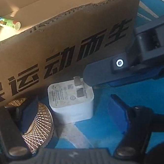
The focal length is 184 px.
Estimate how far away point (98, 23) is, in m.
0.185
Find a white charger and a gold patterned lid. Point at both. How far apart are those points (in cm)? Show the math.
White charger: pixel (71, 101), depth ≈ 17.2 cm
Gold patterned lid: pixel (39, 123), depth ≈ 16.3 cm
Gap across the image ≈ 3.6 cm
Depth gap = 17.2 − 16.3 = 0.9 cm
Total distance = √(gap across the image² + depth gap²) = √(3.6² + 0.9²) = 3.7 cm
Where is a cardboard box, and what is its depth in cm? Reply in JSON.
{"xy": [47, 65], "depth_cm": 18.6}
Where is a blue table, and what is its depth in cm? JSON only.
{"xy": [157, 92], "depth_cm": 22.0}
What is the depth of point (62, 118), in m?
0.189
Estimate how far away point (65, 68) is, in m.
0.209
